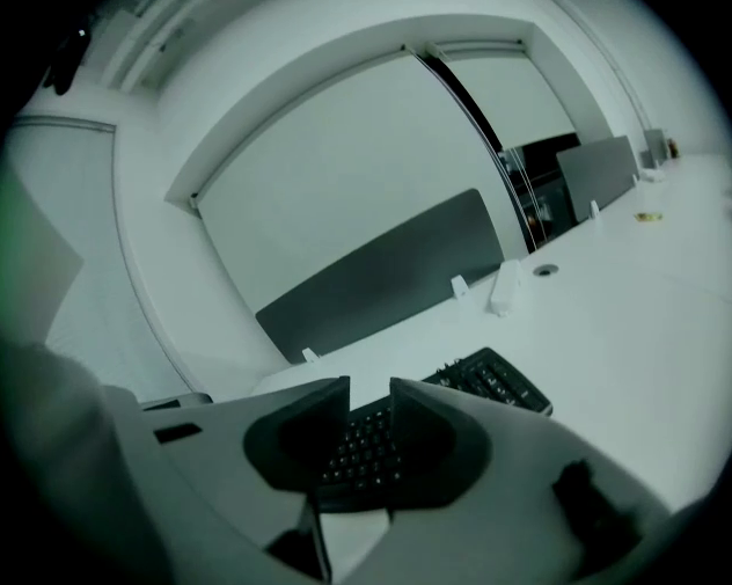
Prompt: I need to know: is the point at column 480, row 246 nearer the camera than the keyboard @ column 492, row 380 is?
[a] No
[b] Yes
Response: [a] No

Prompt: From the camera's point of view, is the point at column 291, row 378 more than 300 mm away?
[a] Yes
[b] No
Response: [a] Yes

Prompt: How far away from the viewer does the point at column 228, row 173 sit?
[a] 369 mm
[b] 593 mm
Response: [b] 593 mm

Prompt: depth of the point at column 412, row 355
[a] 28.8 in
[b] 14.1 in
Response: [b] 14.1 in

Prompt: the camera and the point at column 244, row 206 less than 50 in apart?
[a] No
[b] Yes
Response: [b] Yes

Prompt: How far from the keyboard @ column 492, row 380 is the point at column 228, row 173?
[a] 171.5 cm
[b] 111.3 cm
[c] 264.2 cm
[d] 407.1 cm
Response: [b] 111.3 cm

